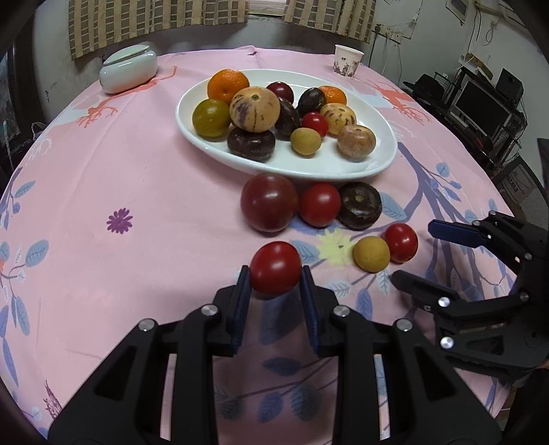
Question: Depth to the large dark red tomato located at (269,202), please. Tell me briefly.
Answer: Its depth is about 0.130 metres.

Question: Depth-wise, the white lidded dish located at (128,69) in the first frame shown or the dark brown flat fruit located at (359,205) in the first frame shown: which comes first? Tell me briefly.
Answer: That's the dark brown flat fruit.

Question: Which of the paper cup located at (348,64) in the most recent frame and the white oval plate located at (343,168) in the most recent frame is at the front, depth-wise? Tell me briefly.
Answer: I'd say the white oval plate.

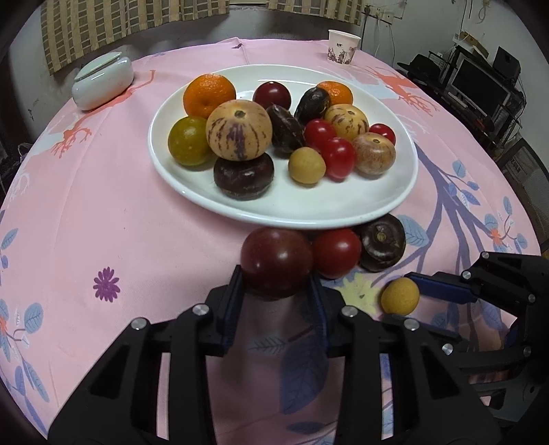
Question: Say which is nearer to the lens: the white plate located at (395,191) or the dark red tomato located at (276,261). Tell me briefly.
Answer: The dark red tomato is closest.

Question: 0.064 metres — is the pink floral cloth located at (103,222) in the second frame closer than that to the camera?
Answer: nope

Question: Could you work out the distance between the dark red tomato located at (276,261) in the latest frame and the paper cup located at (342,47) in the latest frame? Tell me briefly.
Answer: About 0.462 metres, straight-line.

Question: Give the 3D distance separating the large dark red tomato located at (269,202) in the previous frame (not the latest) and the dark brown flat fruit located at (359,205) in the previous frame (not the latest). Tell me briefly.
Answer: ~0.074 metres

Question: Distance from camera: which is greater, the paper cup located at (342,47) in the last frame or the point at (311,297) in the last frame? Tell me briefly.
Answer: The paper cup located at (342,47) in the last frame is deeper.

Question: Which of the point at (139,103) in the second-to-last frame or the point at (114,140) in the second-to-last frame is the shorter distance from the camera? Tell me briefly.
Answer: The point at (114,140) in the second-to-last frame is nearer.

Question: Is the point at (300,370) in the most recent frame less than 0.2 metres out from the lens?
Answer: yep

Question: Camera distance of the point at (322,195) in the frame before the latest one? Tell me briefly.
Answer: 0.145 metres.

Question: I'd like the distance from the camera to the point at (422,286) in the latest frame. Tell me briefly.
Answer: Somewhere near 0.112 metres.

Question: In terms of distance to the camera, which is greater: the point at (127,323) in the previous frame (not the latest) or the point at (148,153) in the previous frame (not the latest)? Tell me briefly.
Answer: I think the point at (148,153) in the previous frame (not the latest).

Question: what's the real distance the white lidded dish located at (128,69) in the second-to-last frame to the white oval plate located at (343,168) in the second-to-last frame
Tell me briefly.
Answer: Close to 0.432 metres.

